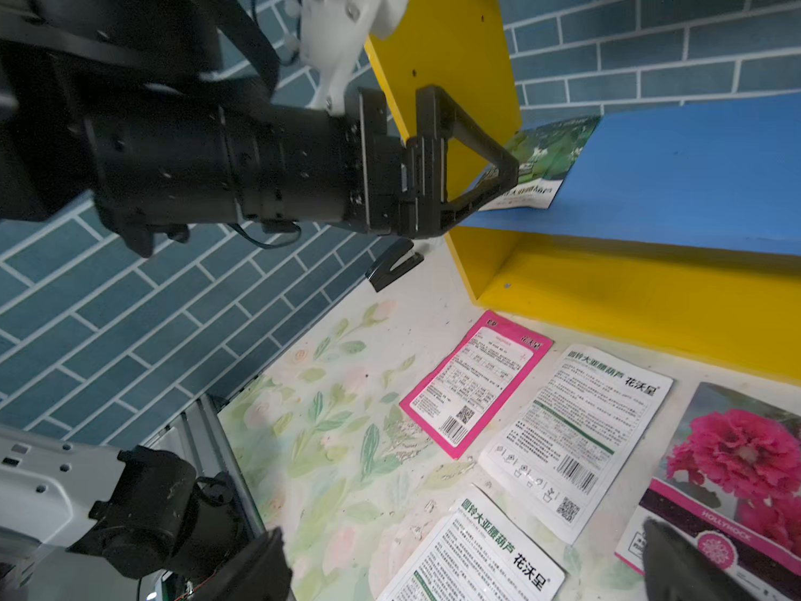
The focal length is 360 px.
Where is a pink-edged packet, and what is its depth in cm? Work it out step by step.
Location: (458, 397)
Edge pixels: (427, 433), (522, 326)
Span in the image = √((522 − 427)² + (433 − 326)²) = 143 px
Physical span ≈ 17.2 cm
Distance from the camera = focal length × physical span / span in the image = 360 × 17.2 / 143 = 43.3 cm
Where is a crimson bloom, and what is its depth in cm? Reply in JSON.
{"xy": [795, 522], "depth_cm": 26.0}
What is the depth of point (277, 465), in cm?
47.4
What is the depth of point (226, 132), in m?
0.168
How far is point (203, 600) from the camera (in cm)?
7.2
